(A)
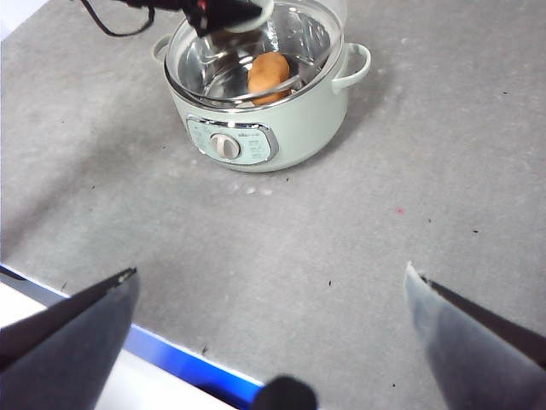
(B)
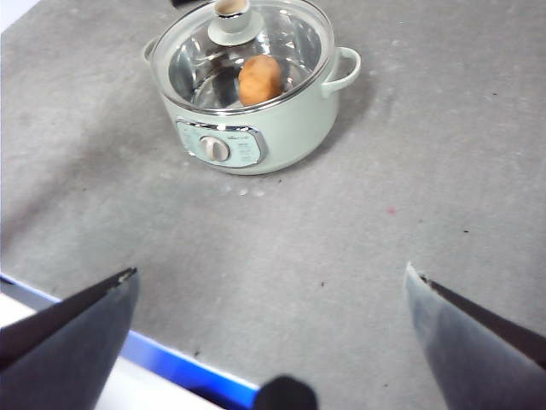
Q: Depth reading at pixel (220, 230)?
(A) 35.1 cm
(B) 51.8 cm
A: B
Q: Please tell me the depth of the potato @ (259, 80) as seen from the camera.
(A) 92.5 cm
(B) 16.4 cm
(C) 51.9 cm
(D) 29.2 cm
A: C
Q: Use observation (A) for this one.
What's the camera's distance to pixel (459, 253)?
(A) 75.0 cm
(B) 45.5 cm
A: B
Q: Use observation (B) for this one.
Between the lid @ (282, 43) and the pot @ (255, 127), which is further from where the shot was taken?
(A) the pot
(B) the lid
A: B
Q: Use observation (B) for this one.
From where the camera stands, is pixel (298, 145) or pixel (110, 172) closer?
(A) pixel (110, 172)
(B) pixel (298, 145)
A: B
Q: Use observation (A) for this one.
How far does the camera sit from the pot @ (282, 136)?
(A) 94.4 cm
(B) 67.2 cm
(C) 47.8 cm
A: C
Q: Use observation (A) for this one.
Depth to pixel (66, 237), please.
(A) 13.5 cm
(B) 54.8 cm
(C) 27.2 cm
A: B
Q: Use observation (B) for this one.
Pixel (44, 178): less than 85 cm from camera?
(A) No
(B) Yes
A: B
